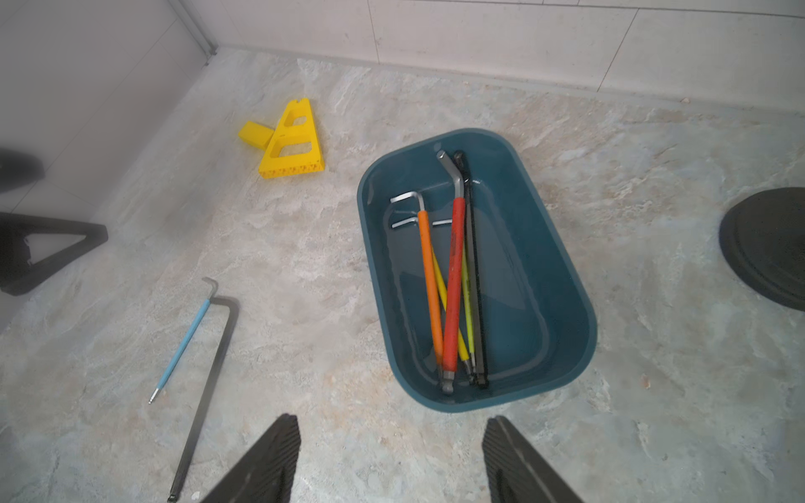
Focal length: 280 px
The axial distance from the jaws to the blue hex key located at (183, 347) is 20.9 cm.
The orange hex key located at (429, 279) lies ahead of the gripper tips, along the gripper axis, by 20.4 cm.
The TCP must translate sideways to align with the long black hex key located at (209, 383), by 21.6 cm to the left.
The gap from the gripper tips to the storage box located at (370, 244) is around 19.5 cm.
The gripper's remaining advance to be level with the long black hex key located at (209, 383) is 17.2 cm.
